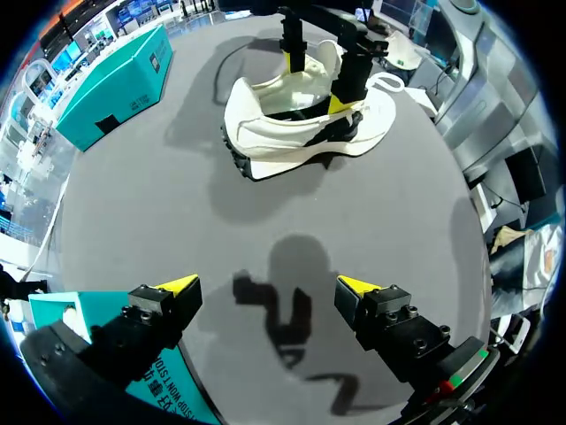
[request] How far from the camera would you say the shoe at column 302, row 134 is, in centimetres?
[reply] 19 centimetres
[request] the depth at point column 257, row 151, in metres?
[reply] 0.21 metres
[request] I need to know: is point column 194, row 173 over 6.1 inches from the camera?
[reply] Yes
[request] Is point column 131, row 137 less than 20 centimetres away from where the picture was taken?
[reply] No
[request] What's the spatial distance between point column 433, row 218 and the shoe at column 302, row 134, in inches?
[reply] 10 inches
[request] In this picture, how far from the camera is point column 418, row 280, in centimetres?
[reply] 21 centimetres
